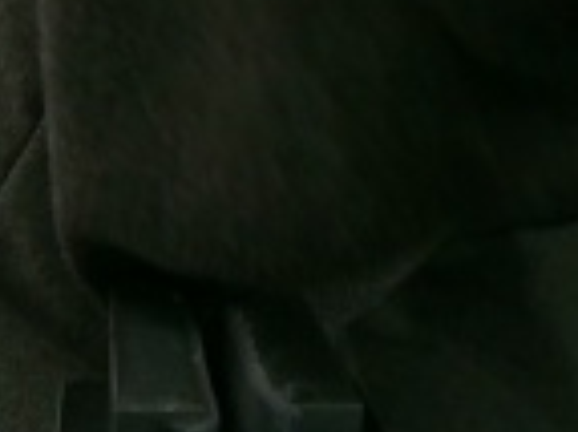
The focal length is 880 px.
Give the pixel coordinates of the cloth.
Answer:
(398, 34)

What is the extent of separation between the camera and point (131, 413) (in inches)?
3.02

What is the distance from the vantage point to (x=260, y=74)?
0.297 ft

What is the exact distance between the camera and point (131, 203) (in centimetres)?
9.6

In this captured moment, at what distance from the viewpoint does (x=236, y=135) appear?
0.09 meters

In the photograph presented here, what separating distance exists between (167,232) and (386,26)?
0.03 meters

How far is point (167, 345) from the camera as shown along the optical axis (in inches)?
3.50

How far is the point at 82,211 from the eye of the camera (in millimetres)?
97

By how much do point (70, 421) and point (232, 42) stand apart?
0.04 metres

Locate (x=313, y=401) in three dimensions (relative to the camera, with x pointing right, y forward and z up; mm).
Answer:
(2, 78, -16)

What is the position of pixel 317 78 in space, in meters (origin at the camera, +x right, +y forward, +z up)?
(0.002, 0.091, 0.014)

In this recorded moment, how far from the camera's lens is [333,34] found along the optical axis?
90 mm

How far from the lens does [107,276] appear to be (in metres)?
0.10
